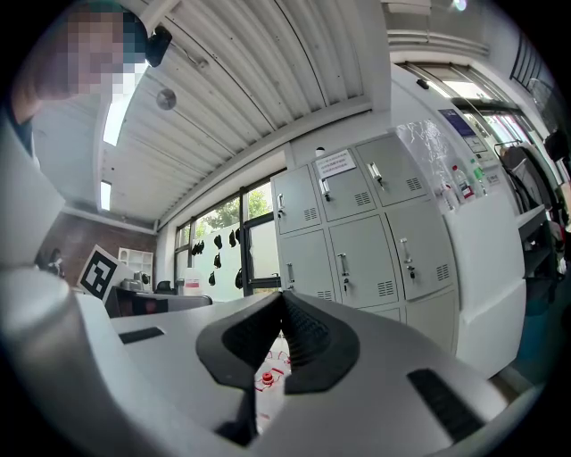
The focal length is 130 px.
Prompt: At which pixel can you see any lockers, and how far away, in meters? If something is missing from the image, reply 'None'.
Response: (357,236), 0.61 m

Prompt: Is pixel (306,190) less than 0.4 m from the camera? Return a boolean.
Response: false

